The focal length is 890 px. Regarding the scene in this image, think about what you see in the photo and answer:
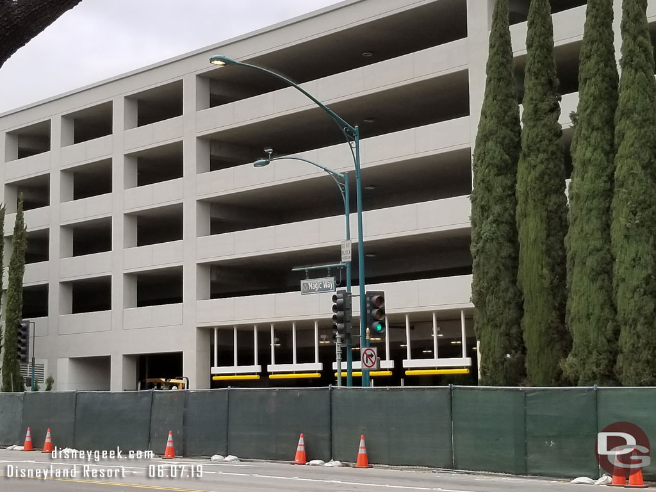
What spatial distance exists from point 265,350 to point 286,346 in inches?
119

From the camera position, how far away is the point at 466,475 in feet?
61.8

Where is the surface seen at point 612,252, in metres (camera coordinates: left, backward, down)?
(-7.53, -23.55, 0.18)

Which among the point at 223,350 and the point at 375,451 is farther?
the point at 223,350

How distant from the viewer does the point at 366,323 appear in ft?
77.6

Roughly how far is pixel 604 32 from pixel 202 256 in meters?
21.6

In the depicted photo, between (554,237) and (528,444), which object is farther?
(554,237)

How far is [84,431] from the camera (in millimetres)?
26188

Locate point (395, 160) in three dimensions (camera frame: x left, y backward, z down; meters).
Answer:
(-2.65, -34.94, -3.35)

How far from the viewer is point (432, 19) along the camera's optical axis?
36.1 m

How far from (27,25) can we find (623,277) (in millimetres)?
20587

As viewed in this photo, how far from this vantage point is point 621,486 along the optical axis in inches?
637

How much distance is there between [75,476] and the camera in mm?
19156

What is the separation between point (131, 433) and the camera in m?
25.0

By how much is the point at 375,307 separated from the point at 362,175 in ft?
48.1

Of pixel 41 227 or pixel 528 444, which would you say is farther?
pixel 41 227

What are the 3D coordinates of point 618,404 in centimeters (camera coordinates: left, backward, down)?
(-555, -1703, 303)

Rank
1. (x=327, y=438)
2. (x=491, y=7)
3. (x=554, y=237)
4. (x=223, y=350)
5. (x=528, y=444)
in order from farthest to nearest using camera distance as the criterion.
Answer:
(x=223, y=350), (x=491, y=7), (x=554, y=237), (x=327, y=438), (x=528, y=444)

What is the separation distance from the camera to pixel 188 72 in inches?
1635

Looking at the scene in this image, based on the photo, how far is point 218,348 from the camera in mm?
44781

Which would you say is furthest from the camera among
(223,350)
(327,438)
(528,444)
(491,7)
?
(223,350)

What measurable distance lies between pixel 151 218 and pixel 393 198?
13120 millimetres

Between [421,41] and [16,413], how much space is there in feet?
73.1
